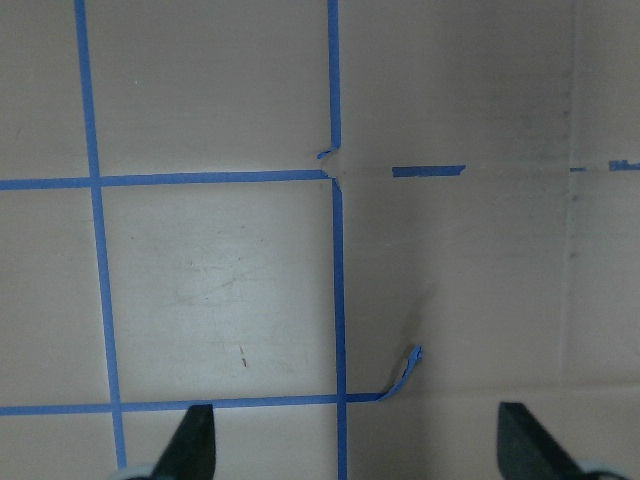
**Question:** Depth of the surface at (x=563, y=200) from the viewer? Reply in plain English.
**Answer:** About 48.0 centimetres.

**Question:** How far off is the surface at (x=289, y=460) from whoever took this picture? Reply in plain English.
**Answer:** The surface at (x=289, y=460) sits about 51.0 centimetres away.

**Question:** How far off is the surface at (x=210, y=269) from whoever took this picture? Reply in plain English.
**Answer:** Close to 47.9 centimetres.

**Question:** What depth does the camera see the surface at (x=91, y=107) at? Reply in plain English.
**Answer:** Estimated at 45.5 centimetres.

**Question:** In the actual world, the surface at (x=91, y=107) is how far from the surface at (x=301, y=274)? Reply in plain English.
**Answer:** They're about 26.6 centimetres apart.

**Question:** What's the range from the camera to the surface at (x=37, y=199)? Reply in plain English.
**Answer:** Roughly 46.5 centimetres.

